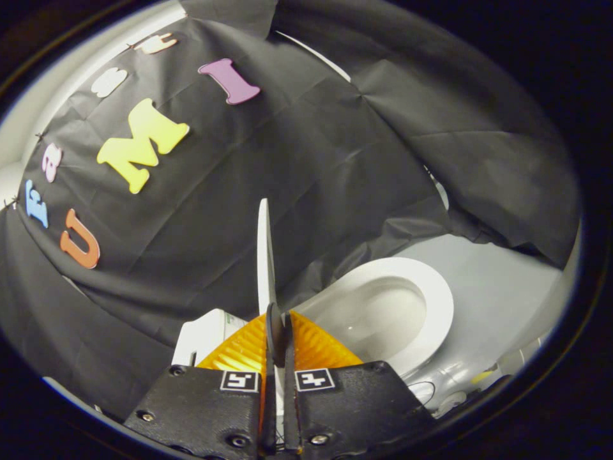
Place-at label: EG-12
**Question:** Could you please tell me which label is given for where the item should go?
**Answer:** The item should go to the place labelled EG-12.

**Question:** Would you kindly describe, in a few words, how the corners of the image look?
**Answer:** Dark, with a rounded fisheye vignette.

**Question:** What's the range from the camera to the black booth cloth at 312,160? No need to be exact. Use a full sentence.
**Answer:** The black booth cloth at 312,160 is at a depth of 90 centimeters.

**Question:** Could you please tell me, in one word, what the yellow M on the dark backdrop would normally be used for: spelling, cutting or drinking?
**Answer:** Spelling

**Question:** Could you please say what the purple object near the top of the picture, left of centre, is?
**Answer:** It is a purple letter I.

